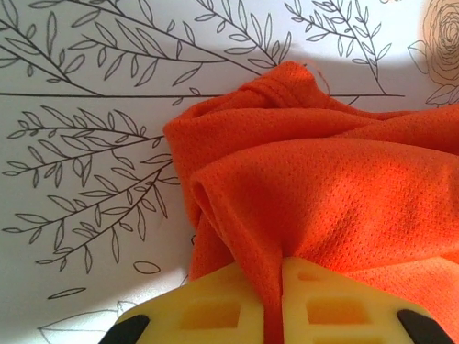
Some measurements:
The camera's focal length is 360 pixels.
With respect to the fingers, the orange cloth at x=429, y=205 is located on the right.
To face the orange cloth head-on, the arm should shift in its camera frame up.
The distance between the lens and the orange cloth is 3.8 inches.
